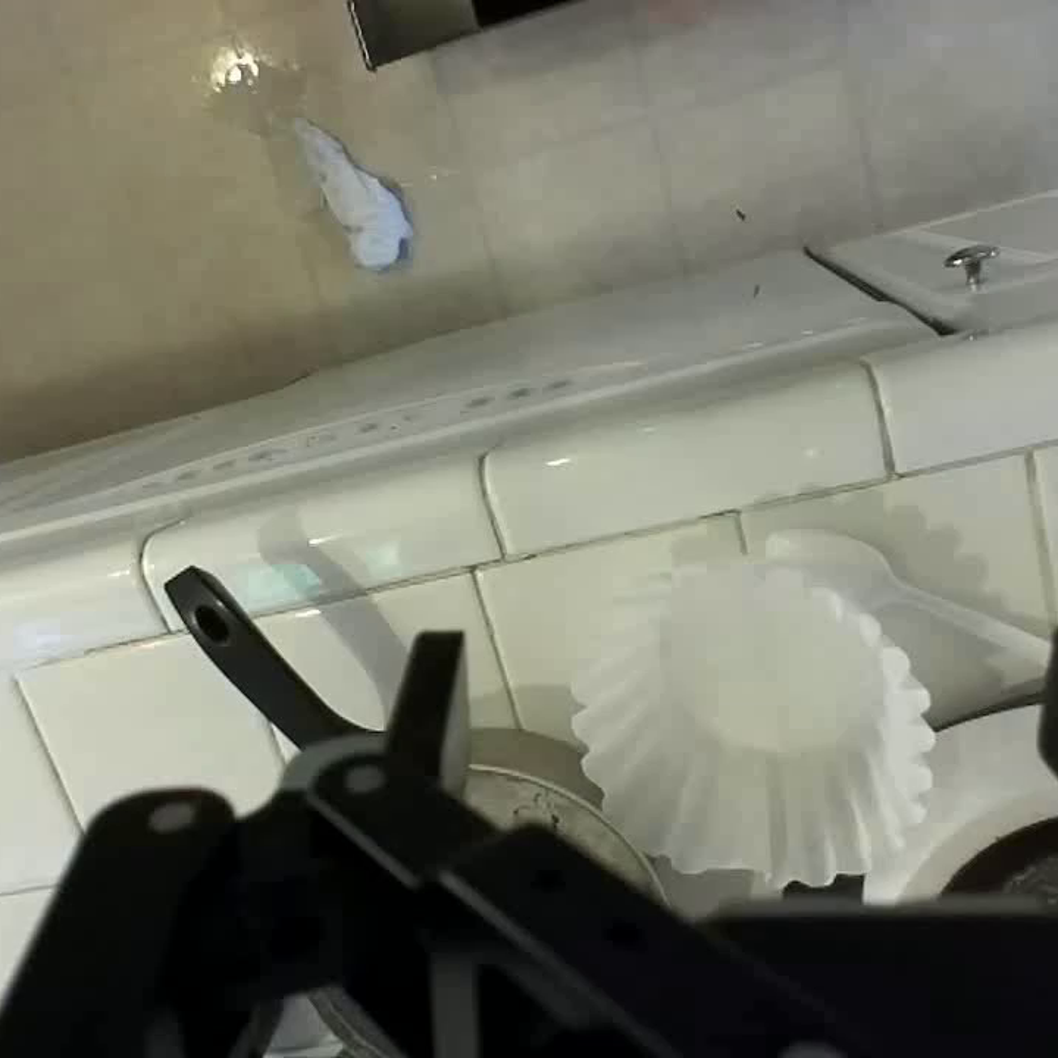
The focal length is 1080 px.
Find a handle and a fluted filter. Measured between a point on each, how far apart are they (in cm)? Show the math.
Handle: pixel (224, 629), depth ≈ 42.0 cm
Fluted filter: pixel (753, 732), depth ≈ 45.1 cm
Gap across the image ≈ 21.6 cm
Depth gap = 45.1 - 42.0 = 3.1 cm
Straight-line distance = √(gap across the image² + depth gap²) = √(21.6² + 3.1²) = 21.8 cm
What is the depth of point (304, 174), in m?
1.333
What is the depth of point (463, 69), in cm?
126.8
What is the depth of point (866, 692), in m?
0.430
